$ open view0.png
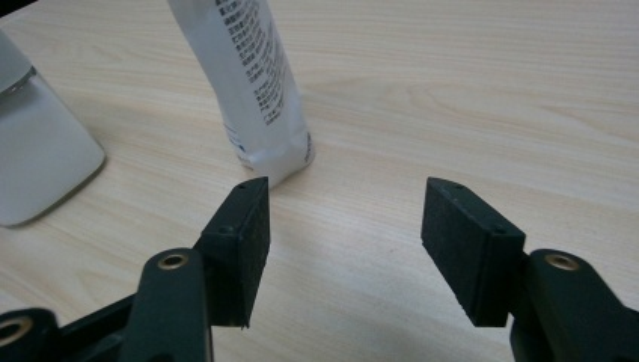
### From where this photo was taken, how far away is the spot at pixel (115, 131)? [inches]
9.4 in

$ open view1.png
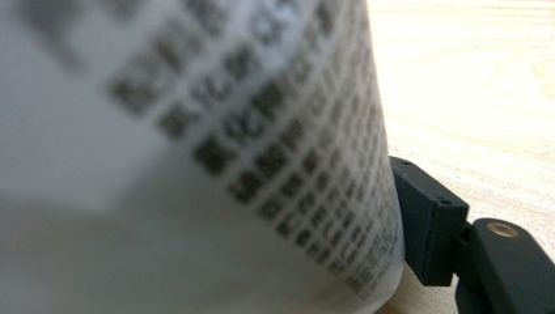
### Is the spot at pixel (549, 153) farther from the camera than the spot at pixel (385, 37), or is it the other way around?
the spot at pixel (385, 37)

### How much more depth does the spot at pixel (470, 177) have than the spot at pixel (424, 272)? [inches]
1.3 in

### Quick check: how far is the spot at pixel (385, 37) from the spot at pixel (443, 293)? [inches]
5.5 in

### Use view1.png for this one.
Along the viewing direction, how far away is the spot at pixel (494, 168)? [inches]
4.2 in

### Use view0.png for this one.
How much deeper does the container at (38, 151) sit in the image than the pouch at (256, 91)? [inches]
2.0 in

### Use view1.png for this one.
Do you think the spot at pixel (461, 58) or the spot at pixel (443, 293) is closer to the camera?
the spot at pixel (443, 293)

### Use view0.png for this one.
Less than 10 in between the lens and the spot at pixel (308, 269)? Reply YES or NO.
YES

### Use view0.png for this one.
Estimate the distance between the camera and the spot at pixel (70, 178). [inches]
7.6 in

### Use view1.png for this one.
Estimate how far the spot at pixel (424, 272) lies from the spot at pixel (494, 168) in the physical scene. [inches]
2.3 in

